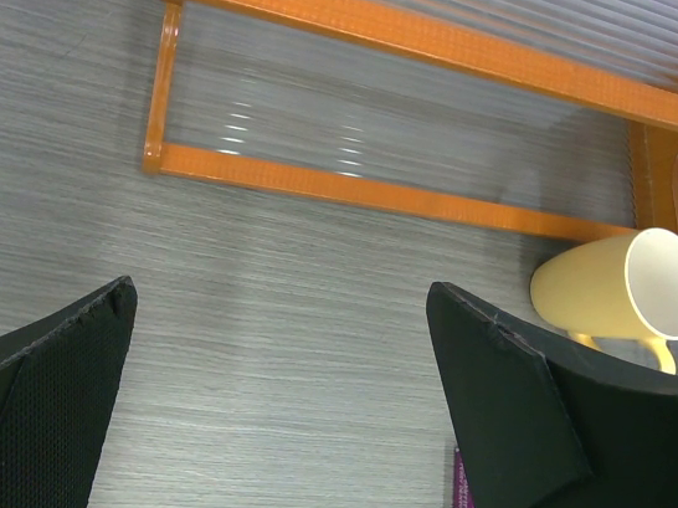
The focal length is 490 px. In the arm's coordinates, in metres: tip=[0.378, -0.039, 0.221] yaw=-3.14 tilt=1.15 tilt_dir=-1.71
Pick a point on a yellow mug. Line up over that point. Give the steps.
Yellow mug: pixel (625, 286)
Where the gripper would land: (200, 327)
Error right in the picture ≈ 0.277 m
Error up in the picture ≈ 0.026 m
Picture right, in the arm's axes = (cos(yaw), sin(yaw)) = (cos(-3.14), sin(-3.14)) = (-1.000, -0.002)
Picture up, in the arm's axes = (-sin(yaw), cos(yaw)) = (0.002, -1.000)
Move = error right × picture right + error up × picture up = 0.277 × (-1.000, -0.002) + 0.026 × (0.002, -1.000) = (-0.277, -0.027) m
New position = tip + move = (0.378, -0.039) + (-0.277, -0.027) = (0.101, -0.066) m
Distance to move = √((-0.277)² + (-0.027)²) = 0.278 m
Already lined up (within 0.02 m)? 0.278 ≥ 0.02, so no
